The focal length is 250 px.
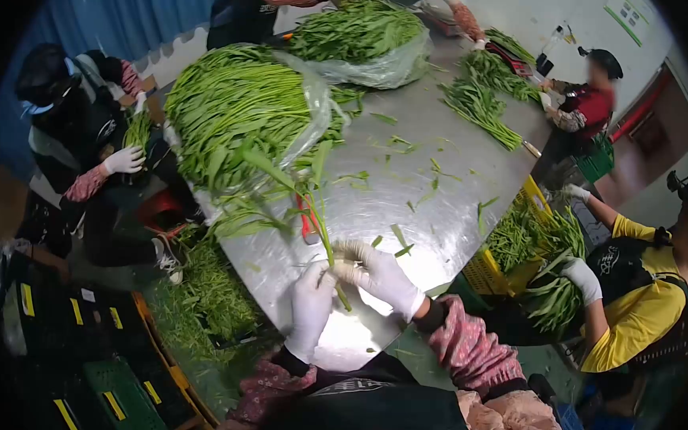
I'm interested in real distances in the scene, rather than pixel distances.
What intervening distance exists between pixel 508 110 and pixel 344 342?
171.1cm

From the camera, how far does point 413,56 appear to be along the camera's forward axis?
0.73m

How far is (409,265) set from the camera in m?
0.56

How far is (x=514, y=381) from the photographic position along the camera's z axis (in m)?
0.22

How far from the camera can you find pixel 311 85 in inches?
22.30

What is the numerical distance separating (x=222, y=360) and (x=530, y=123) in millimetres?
2301

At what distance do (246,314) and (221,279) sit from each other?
20.2cm

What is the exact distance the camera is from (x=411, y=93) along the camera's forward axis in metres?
0.81

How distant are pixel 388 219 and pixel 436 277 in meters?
0.19

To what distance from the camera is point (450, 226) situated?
2.009 feet

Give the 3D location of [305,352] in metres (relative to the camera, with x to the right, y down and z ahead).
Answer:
(-0.054, 0.187, 0.291)

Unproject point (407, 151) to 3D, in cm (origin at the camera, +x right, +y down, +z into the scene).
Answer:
(18.7, -18.8, 68.6)

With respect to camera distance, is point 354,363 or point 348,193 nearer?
point 354,363

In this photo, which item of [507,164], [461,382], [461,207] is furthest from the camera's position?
[507,164]

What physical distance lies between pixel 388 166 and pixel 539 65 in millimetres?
1533

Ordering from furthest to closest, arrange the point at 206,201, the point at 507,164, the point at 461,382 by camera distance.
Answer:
the point at 507,164 > the point at 206,201 > the point at 461,382

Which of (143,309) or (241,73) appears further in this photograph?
(143,309)

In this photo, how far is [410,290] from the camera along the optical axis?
31.4 cm

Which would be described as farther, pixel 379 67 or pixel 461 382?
pixel 379 67

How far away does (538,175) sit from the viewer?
1.27 m

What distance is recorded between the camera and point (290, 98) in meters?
0.59

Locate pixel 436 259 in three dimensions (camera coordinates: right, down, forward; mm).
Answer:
(231, 111, 573)

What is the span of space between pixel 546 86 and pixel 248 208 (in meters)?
1.69
